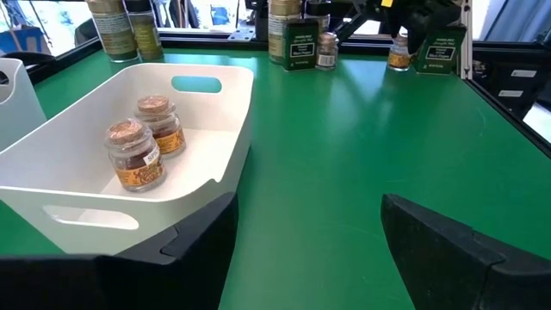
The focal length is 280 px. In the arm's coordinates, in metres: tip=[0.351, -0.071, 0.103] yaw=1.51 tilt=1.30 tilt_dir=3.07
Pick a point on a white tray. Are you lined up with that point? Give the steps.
White tray: at (219, 142)
Where the gripper would land, going straight down: below the picture
Error right in the picture ≈ -0.076 m
Error up in the picture ≈ 0.195 m
Picture right, in the arm's axes = (cos(yaw), sin(yaw)) = (cos(1.51), sin(1.51)) = (0.061, 0.998)
Picture up, in the arm's axes = (-sin(yaw), cos(yaw)) = (-0.998, 0.061)
Move = error right * picture right + error up * picture up = -0.076 * (0.061, 0.998) + 0.195 * (-0.998, 0.061) = (-0.199, -0.064) m
New position = tip + move = (0.351, -0.071) + (-0.199, -0.064) = (0.152, -0.135) m
Length of the move = sqrt((-0.199)^2 + (-0.064)^2) = 0.209 m
Lined up (within 0.02 m)? 0.209 >= 0.02, so no
